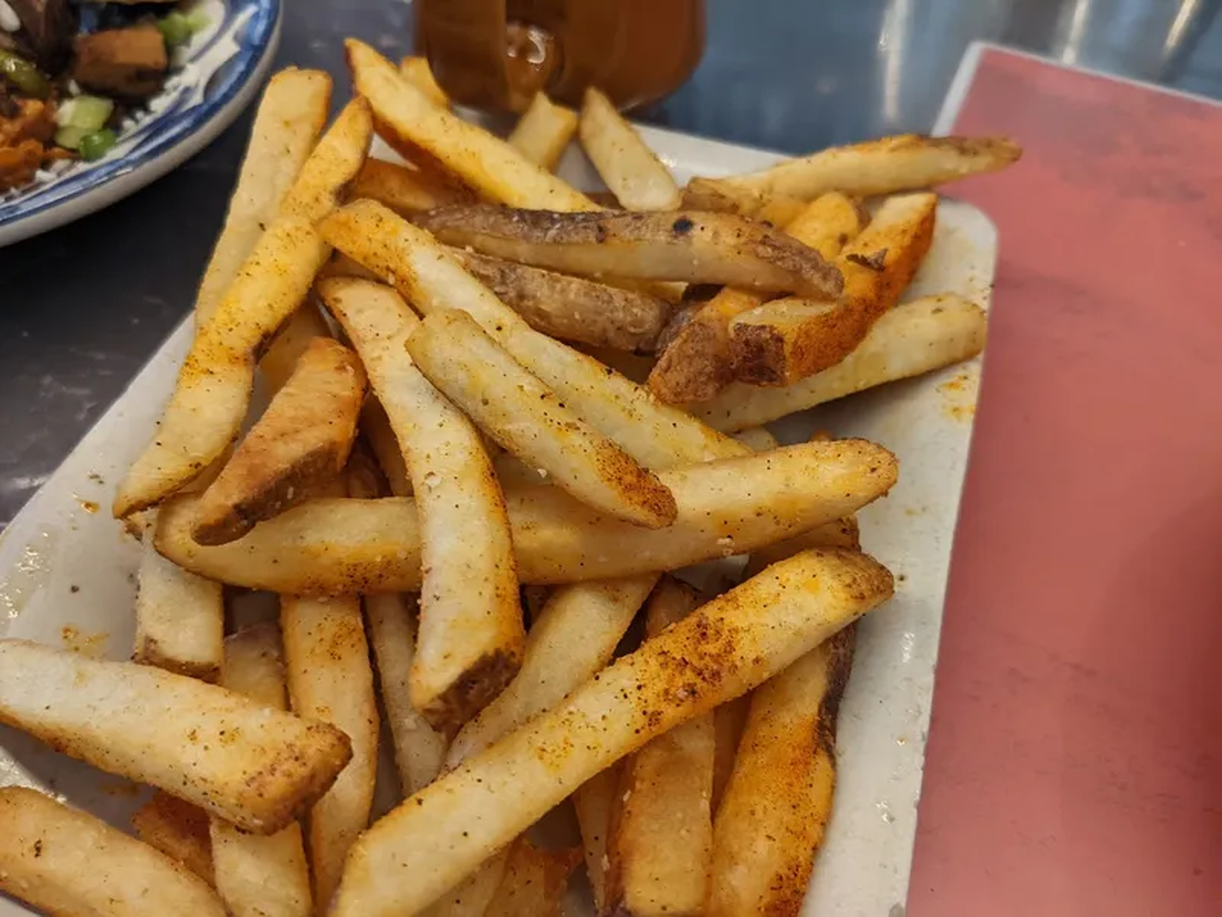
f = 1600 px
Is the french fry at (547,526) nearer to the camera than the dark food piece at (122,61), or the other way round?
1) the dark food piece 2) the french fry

2)

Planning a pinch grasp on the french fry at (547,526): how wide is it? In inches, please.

0.6 in

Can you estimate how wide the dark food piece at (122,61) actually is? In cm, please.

1.5 cm

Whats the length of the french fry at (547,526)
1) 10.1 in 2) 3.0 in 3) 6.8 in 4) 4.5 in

4)

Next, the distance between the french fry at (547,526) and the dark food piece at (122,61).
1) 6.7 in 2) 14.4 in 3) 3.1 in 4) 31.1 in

1)

